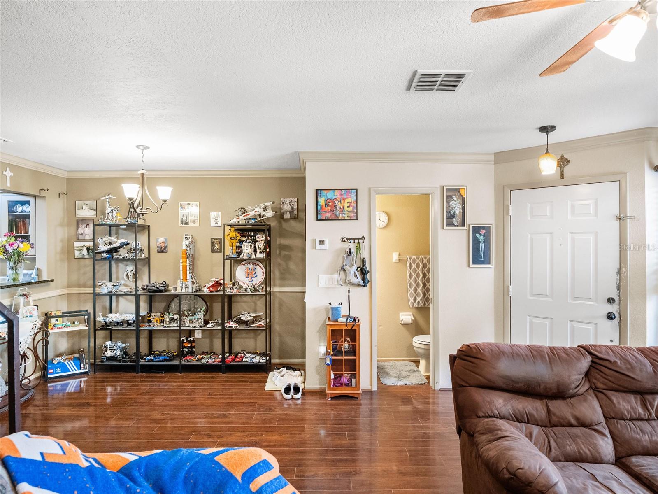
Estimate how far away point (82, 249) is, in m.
4.817
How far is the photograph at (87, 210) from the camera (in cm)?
482.3
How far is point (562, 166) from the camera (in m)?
3.509
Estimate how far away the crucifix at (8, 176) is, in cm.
397.5
